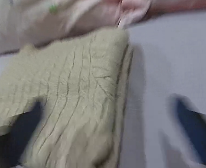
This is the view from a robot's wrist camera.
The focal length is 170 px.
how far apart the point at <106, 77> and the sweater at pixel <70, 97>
0.046m.
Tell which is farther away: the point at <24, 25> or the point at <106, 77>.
The point at <24, 25>.
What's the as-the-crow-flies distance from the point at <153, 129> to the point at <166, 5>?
0.216m.
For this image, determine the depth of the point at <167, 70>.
0.206m.
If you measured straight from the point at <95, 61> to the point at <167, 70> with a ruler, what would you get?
0.096m.
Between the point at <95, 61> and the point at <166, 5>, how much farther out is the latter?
0.070m.
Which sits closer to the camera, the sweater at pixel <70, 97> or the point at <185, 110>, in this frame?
The point at <185, 110>.
